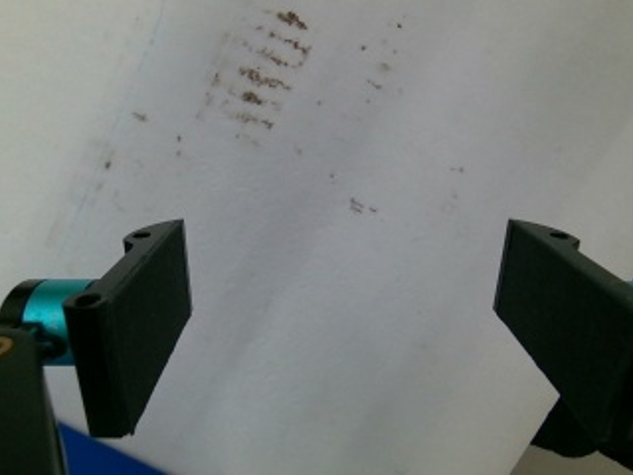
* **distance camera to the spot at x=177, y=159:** 23 cm
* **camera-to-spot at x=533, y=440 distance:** 28 cm
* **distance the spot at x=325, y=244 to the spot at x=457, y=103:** 10 cm
